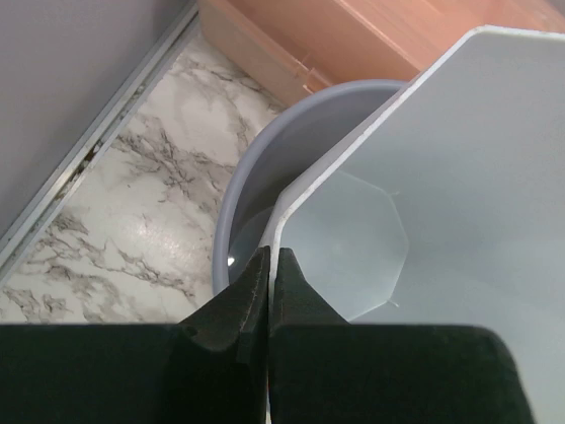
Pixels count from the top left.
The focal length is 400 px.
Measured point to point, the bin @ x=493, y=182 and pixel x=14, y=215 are 0.494 m apart.
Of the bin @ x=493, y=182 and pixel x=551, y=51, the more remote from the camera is the bin @ x=493, y=182.
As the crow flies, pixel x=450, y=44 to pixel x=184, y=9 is 0.374 m.
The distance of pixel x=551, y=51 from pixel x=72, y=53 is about 0.416 m.
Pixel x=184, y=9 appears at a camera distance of 0.561 m.
